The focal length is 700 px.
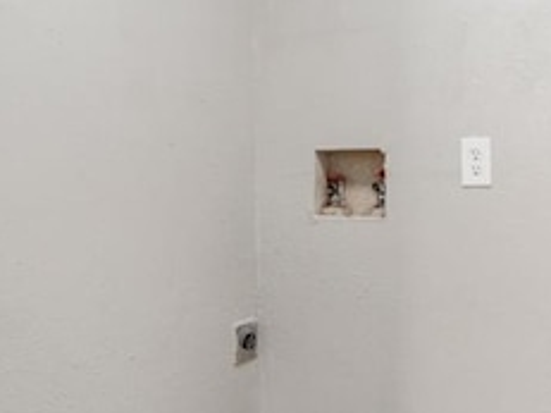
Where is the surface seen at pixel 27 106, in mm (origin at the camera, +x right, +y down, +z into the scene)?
(-496, -200, 1412)

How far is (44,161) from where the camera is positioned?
1.44 m

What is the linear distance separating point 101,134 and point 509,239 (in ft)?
3.24

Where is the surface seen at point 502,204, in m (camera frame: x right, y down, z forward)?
(0.55, -0.01, 1.70)

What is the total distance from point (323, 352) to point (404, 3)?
3.15ft

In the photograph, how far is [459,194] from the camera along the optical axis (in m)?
1.76

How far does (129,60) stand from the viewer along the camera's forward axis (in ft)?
5.38

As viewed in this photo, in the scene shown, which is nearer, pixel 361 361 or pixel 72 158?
pixel 72 158

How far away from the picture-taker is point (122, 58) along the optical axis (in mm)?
1621

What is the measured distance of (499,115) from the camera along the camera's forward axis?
1700mm

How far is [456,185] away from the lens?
1758 millimetres

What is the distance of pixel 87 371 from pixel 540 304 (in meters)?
1.05

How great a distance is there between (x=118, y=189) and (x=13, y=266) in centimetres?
31

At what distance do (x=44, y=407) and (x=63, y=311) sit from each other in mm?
196

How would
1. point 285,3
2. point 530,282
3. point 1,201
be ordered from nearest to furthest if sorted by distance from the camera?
1. point 1,201
2. point 530,282
3. point 285,3

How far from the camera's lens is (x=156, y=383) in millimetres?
1715

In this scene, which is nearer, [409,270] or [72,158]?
[72,158]

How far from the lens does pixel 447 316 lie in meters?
1.79

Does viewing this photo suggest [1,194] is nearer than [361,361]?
Yes

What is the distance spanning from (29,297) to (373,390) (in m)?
0.95

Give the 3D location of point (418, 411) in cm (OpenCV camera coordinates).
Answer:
(37, 54, 183)

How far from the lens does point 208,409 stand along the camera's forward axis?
188 cm

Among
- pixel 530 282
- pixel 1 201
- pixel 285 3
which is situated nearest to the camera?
pixel 1 201
